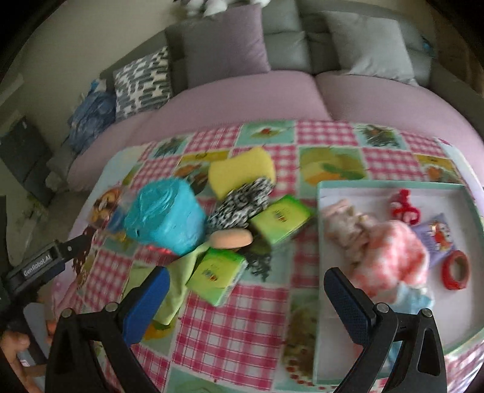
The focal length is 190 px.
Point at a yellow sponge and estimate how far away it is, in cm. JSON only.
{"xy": [229, 173], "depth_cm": 26.5}
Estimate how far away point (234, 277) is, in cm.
19.4
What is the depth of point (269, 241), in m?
0.203
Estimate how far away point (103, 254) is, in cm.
28.6
